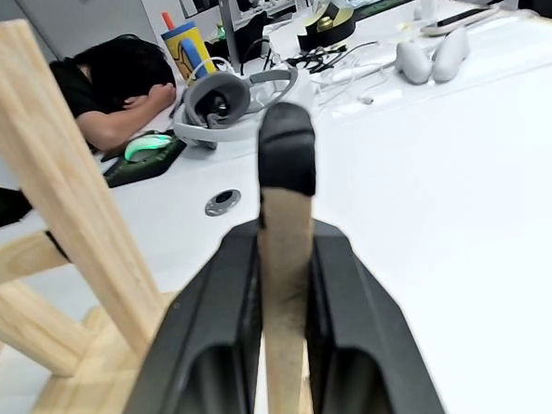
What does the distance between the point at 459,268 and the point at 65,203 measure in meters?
0.261

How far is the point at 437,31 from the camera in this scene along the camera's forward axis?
0.643 metres

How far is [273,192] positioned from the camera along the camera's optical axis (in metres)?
0.064

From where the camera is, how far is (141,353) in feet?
0.612

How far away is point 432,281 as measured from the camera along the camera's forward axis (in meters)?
0.217

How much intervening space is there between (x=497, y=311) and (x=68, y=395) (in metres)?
0.332

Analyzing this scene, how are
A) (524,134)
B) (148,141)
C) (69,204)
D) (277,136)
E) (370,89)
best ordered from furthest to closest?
(148,141) > (370,89) > (524,134) > (69,204) > (277,136)

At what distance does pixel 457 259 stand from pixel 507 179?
0.110 m

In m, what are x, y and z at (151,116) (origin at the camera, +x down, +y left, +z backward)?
(-0.315, 0.436, -1.004)

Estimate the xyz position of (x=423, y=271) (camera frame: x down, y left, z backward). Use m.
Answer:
(0.052, -0.119, -0.226)

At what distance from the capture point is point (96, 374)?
234mm

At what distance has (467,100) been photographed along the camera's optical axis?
39.5 centimetres

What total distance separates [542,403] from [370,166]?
26.7 centimetres

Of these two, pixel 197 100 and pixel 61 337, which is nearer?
pixel 61 337

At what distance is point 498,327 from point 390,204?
14.3 cm

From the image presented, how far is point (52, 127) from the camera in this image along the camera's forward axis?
0.132 meters

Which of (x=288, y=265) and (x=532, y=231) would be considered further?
(x=532, y=231)

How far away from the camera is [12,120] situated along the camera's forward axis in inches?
4.73

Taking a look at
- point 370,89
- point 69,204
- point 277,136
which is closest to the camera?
point 277,136

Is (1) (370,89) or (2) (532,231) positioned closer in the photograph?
(2) (532,231)

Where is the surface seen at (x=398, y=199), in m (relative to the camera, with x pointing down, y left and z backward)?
(-0.008, -0.129, -0.296)

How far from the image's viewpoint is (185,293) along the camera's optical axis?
6.4cm
